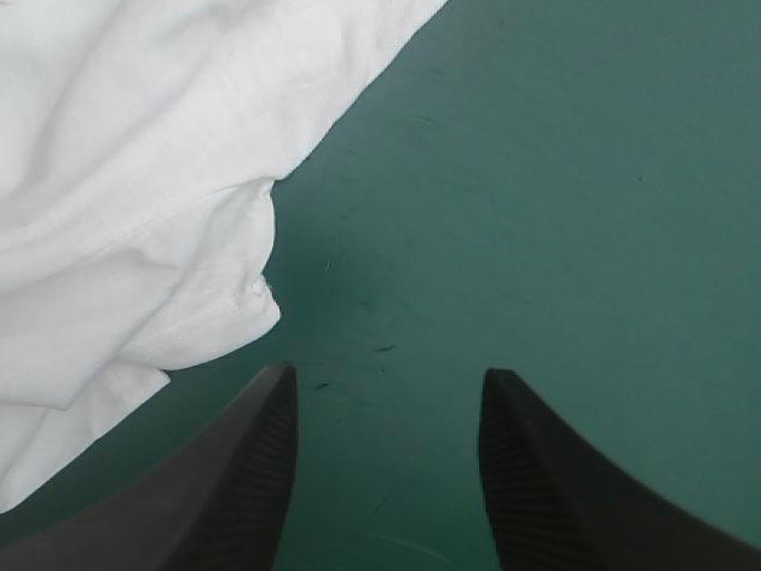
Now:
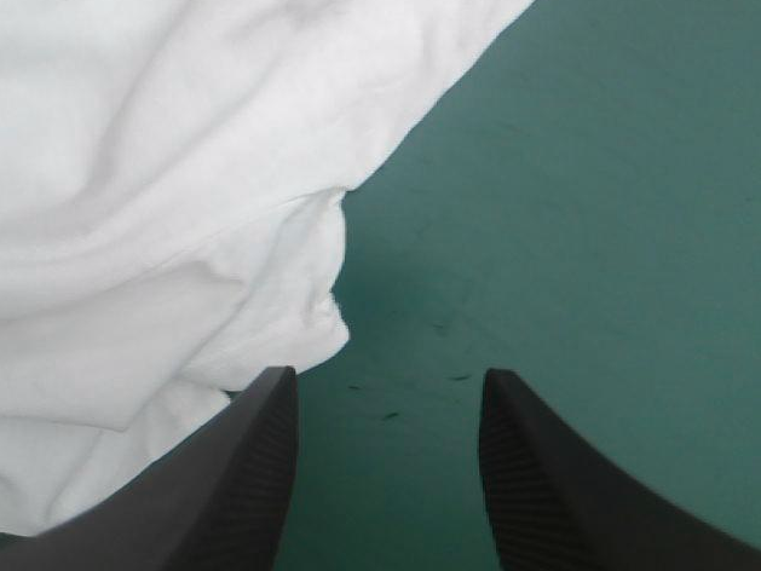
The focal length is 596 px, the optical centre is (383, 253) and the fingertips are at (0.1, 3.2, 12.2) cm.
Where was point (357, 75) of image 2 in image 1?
[282, 73]
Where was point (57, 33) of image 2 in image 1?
out of view
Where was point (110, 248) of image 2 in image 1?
[48, 239]
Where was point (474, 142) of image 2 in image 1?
[394, 132]
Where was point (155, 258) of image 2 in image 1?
[90, 247]
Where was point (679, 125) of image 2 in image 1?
[581, 114]
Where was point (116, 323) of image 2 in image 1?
[55, 310]
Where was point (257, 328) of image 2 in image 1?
[191, 310]
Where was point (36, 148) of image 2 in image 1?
out of view
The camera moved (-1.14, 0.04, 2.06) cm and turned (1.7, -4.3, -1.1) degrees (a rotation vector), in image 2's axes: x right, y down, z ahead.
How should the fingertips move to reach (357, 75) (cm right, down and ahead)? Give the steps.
Same point in image 1: (282, 73)
Lens distortion: small
Corrected for the turn = (282, 73) rotated by (-1.7, 4.3, 1.1) degrees = (331, 92)
Disparity in x = 331 − 357 = -26 px
Pixels from centre = 331 − 383 = -52 px
Depth = (focal length × move right − pixels from centre × move ahead) ÷ disparity = (596 × (-1.14) − (-52) × 2.06) ÷ (-26) = (-679.44 − (-107.12)) ÷ (-26) = -572.32 ÷ (-26) = 22.0 cm
Right of the camera = (x − centre x) × depth ÷ focal length = (357 − 383) × 22.0 ÷ 596 = -1.0 cm
Down from the camera = (y − centre y) × depth ÷ focal length = (75 − 253) × 22.0 ÷ 596 = -6.6 cm
From the fingertips = (right, down, depth) − fingertips = (-1.0, -6.6, 22.0) − (0.1, 3.2, 12.2) = (-1.1, -9.8, 9.8) cm
Between the fingers? no
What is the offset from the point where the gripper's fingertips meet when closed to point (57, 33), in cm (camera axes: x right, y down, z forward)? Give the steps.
Same point in image 1: out of view, so can't triangulate
Depth by eye ≈ 20.9 cm
Right of the camera = (x − centre x) × depth ÷ focal length = (57 − 383) × 20.9 ÷ 596 = -11.4 cm
Down from the camera = (y − centre y) × depth ÷ focal length = (33 − 253) × 20.9 ÷ 596 = -7.7 cm
From the fingertips = (right, down, depth) − fingertips = (-11.4, -7.7, 20.9) − (0.1, 3.2, 12.2) = (-11.5, -10.9, 8.7) cm
Between the fingers? no
